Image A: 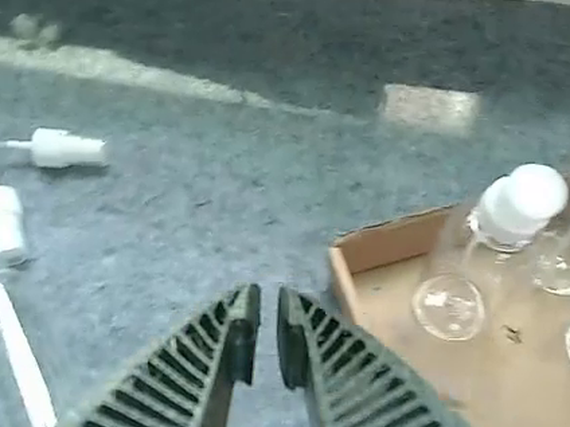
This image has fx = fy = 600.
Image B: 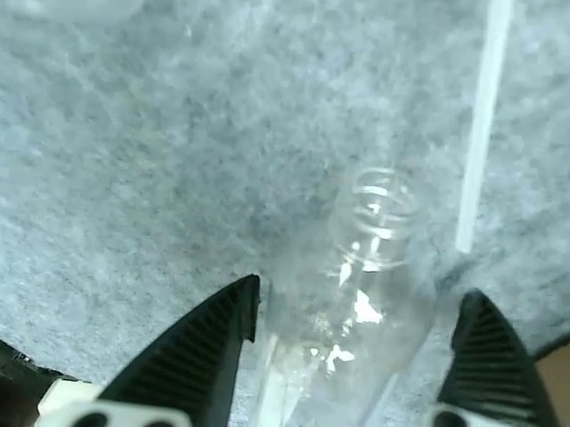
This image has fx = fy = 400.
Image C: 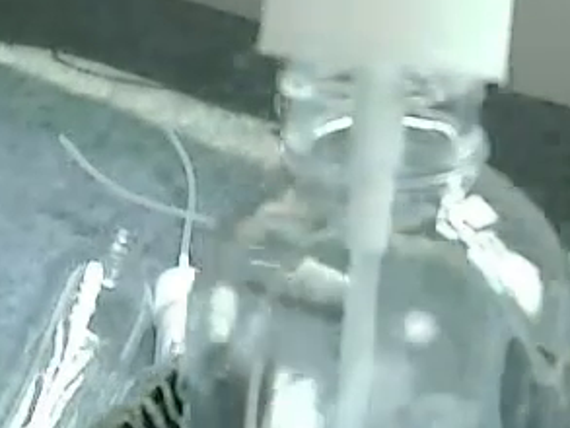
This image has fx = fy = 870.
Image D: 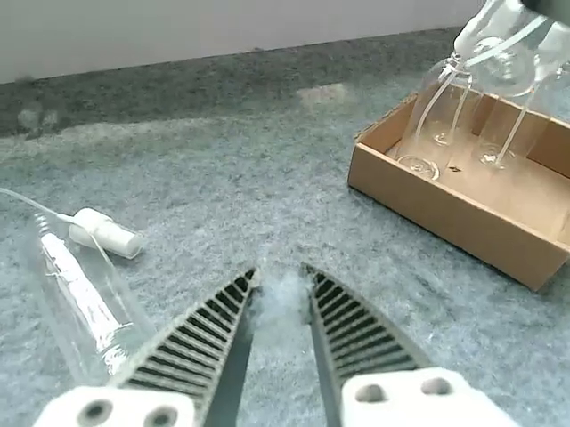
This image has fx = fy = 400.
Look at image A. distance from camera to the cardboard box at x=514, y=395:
29.7 cm
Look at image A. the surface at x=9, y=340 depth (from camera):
32.2 cm
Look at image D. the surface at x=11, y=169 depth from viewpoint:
31.1 cm
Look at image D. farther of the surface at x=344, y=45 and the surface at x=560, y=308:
the surface at x=344, y=45
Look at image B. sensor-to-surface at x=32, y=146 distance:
11.5 cm
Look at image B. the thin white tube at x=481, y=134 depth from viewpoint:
8.8 cm
